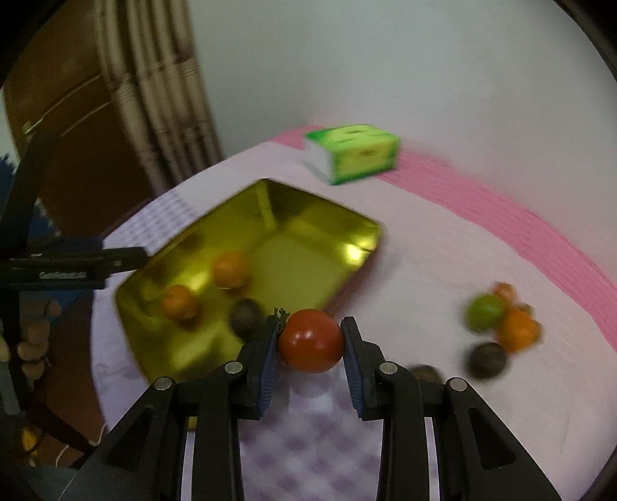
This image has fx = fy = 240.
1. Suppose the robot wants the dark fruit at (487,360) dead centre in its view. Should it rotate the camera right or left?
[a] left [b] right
[b]
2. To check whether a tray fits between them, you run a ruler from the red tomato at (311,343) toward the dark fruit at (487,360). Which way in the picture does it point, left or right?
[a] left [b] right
[b]
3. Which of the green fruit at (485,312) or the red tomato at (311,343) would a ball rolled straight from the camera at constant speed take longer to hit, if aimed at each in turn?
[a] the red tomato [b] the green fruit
[b]
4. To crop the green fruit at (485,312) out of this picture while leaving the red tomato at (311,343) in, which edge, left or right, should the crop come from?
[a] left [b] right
[b]
